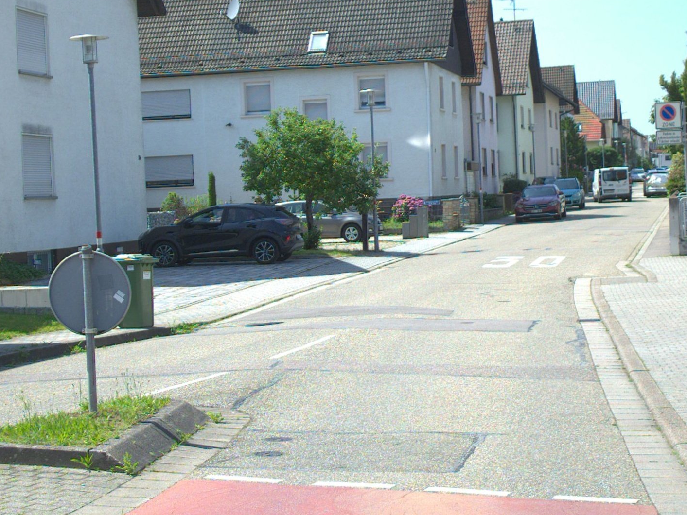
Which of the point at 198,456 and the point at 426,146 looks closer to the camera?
the point at 198,456

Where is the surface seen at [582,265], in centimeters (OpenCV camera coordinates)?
(531, 16, 3700)

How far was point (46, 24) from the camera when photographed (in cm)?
3840

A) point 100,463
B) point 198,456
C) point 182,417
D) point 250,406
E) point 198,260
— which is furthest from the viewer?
point 198,260

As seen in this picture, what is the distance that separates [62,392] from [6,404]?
89 cm

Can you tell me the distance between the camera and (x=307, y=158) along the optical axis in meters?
44.6

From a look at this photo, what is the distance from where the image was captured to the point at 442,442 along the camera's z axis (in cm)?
1204

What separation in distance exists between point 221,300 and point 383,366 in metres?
13.7

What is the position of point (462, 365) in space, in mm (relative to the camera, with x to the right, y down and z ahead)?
(1230, 1115, 17298)

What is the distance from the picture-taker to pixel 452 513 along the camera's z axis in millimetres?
9274

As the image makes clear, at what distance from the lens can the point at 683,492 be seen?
9.91 meters

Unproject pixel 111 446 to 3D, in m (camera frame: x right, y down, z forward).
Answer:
(-1.50, 1.22, 10.77)

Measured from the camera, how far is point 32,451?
10595 millimetres

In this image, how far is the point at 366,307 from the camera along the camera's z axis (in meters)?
26.7

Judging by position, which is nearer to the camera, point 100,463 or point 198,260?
point 100,463

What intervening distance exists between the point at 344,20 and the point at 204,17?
20.8ft

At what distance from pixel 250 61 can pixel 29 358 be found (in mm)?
49609

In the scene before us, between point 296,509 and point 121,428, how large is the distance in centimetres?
256

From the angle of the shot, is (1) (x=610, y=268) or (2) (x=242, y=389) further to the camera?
(1) (x=610, y=268)

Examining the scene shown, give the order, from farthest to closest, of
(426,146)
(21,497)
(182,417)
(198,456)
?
(426,146), (182,417), (198,456), (21,497)

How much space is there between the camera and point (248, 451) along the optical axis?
1169cm

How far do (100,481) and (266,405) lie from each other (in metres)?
3.87

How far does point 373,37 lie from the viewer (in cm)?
6906
